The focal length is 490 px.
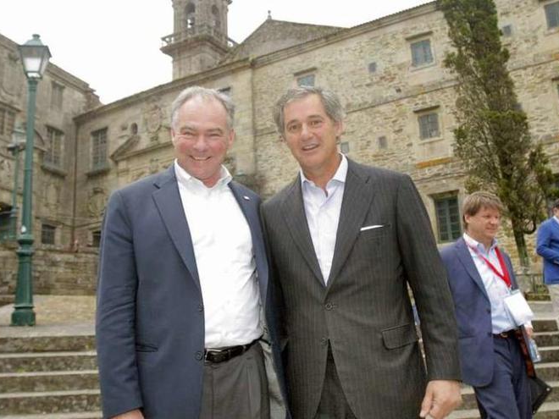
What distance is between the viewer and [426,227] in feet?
7.10

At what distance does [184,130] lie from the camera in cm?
219

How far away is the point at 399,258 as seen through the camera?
221 centimetres

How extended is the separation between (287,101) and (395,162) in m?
18.4

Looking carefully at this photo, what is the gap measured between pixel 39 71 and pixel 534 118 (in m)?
16.5

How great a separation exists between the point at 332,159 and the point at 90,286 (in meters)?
14.7

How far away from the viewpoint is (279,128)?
2470 mm

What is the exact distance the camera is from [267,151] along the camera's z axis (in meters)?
22.5

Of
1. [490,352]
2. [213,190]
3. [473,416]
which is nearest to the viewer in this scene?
[213,190]

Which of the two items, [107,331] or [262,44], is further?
[262,44]

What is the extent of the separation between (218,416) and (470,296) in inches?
90.1

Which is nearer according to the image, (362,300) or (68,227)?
(362,300)

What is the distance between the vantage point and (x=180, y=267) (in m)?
2.01

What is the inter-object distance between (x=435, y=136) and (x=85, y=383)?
17.3m

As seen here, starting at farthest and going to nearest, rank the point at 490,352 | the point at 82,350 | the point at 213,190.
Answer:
the point at 82,350 > the point at 490,352 > the point at 213,190

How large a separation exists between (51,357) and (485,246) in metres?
4.78

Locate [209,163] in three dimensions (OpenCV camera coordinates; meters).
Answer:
(-0.32, -0.21, 2.21)

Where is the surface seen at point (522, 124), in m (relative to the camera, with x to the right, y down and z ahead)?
(7.38, -2.59, 15.50)

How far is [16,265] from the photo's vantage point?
12707mm

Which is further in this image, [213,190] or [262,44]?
[262,44]

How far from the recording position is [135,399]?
5.95 ft

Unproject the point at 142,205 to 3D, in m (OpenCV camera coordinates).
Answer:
(-0.60, -0.02, 2.12)

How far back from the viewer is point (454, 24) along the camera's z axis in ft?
54.9
